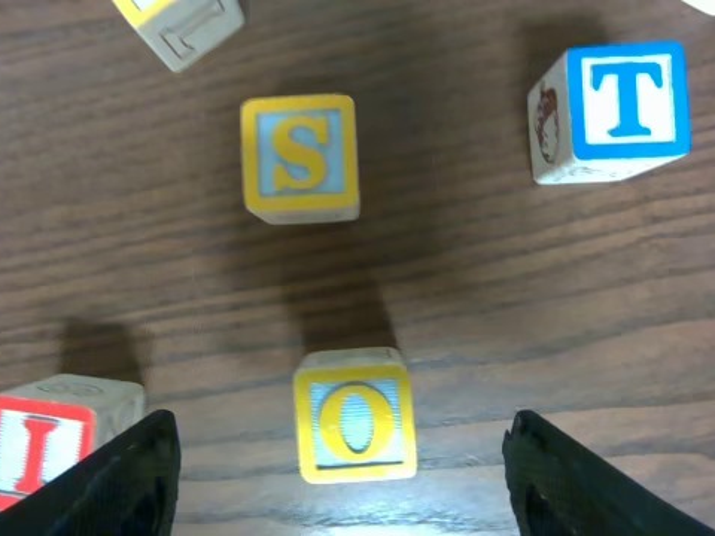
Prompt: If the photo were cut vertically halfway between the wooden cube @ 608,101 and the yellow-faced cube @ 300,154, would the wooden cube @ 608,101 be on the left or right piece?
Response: right

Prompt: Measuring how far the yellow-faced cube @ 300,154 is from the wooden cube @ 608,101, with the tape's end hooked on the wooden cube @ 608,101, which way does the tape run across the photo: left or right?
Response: left

